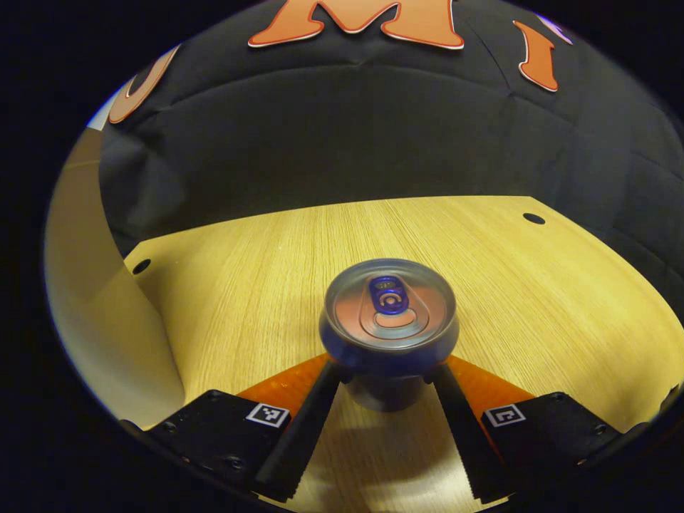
less depth (pixel (499, 127) vs pixel (347, 341)): Pixel (347, 341)
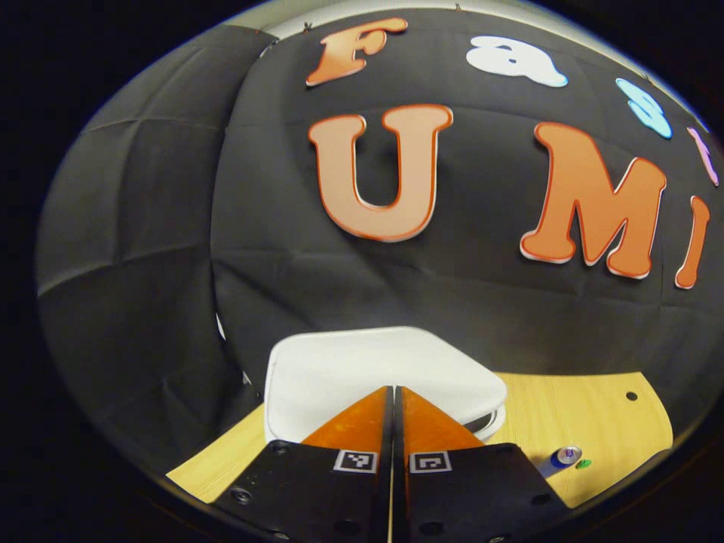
less depth (pixel (548, 268) vs pixel (424, 357)): Pixel (424, 357)
